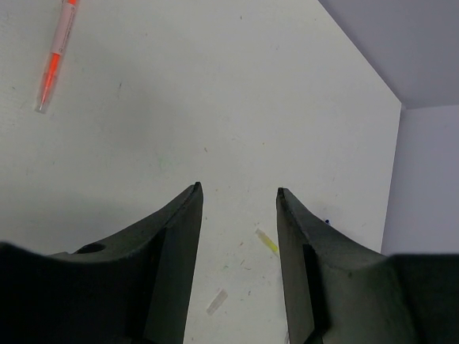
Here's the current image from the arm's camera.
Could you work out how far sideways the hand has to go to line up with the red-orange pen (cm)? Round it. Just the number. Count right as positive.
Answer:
-17
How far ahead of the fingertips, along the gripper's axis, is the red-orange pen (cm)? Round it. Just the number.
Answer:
19
